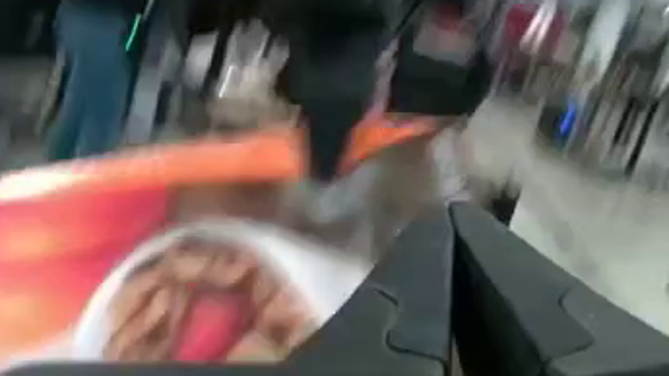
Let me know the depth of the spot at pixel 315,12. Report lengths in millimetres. 264 millimetres
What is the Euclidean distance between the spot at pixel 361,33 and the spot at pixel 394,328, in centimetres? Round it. 22 centimetres
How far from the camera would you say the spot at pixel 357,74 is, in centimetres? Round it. 27 centimetres
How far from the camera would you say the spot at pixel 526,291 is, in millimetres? 72 millimetres
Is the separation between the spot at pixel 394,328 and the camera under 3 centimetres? no
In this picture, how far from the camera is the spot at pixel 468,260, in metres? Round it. 0.08 metres
